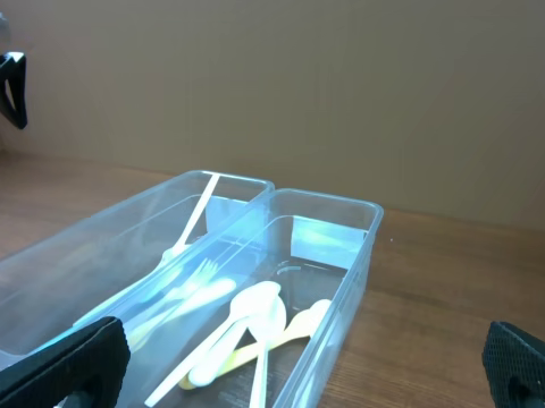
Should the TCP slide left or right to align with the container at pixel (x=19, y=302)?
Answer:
For alignment with the container at pixel (x=19, y=302), the direction of travel is left.
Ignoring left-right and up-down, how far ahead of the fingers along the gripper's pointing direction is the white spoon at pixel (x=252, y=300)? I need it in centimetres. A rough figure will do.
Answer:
In the gripper's forward direction, the gap from the tips to the white spoon at pixel (x=252, y=300) measures 23 centimetres.
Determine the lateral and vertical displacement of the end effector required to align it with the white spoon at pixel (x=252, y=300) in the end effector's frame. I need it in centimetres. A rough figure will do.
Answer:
The alignment correction needed for the white spoon at pixel (x=252, y=300) in gripper coordinates is 5 centimetres to the left and 17 centimetres down.
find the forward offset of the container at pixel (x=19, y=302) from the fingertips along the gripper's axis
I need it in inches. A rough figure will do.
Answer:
Looking down the gripper's axis, the fingertips are behind the container at pixel (x=19, y=302) by 8 inches.
